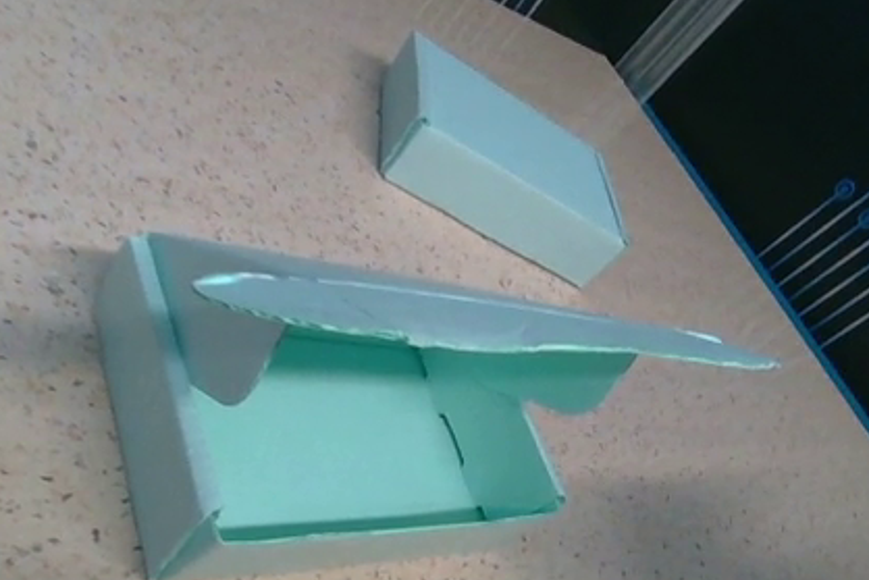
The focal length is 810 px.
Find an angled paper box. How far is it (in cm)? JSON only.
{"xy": [464, 146], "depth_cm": 43.5}
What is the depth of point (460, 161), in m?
0.440
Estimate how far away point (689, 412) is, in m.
0.499
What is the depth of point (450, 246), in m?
0.449
